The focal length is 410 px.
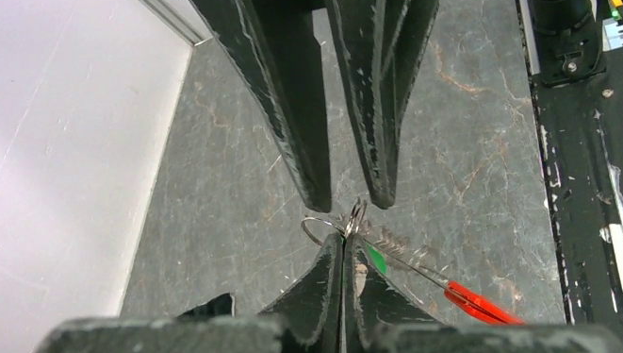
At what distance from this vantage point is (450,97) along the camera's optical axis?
55.8cm

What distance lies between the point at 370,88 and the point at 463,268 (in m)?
0.400

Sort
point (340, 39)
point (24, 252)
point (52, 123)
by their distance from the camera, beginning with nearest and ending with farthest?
point (340, 39) < point (24, 252) < point (52, 123)

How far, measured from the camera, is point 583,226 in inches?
15.72

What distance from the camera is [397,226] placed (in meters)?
0.519

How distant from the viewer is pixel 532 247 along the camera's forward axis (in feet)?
1.374

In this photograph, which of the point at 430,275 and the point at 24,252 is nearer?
the point at 430,275

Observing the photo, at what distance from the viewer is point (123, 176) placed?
2.739ft

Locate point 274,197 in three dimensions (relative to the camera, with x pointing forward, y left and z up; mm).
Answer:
(657, 57, -34)

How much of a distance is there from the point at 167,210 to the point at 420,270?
1.686 ft

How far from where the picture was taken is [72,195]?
2.457ft

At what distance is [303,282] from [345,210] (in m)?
0.477

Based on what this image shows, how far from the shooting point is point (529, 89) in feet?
1.638

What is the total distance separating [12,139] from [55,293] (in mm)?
256

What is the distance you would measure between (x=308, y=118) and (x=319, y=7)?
0.170 feet

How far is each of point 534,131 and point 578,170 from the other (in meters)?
0.071

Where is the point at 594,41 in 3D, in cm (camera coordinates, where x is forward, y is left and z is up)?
(46.6, -34.2, 16.4)

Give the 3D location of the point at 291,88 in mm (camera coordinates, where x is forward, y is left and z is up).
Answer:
(122, 6, 26)

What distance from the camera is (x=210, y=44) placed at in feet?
3.191

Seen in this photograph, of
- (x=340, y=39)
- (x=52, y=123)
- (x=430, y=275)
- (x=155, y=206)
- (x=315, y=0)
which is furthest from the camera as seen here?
(x=155, y=206)

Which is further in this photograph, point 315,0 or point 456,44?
point 456,44

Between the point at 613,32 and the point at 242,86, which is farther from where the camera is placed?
the point at 242,86

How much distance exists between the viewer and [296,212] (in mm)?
620
